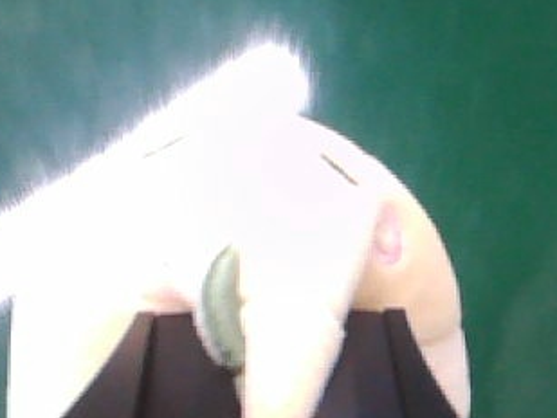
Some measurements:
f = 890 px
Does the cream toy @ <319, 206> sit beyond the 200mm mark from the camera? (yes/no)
No
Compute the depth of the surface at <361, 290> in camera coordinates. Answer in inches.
That's 4.5in.
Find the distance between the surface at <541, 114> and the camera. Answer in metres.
Estimated at 0.279m.
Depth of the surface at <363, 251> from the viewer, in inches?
It's roughly 4.4in from the lens.
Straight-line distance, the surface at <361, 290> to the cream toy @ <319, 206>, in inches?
About 0.5in, straight-line.
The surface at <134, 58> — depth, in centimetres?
29.1cm from the camera.
